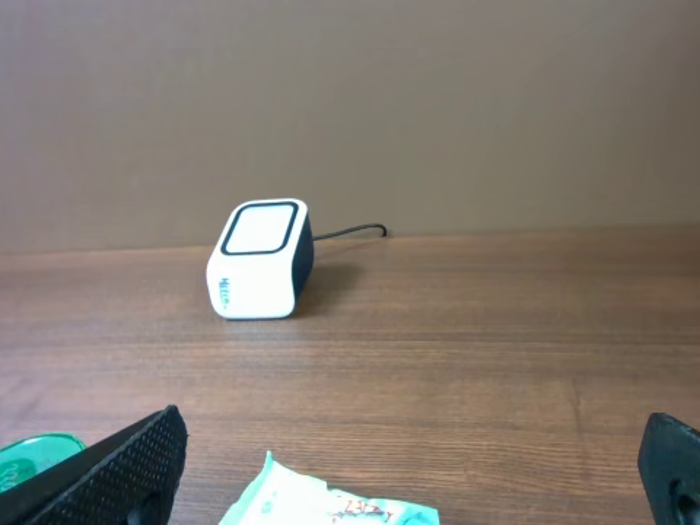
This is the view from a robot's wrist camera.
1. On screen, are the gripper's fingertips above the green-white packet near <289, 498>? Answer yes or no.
Yes
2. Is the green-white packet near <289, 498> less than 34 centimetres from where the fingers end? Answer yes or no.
Yes
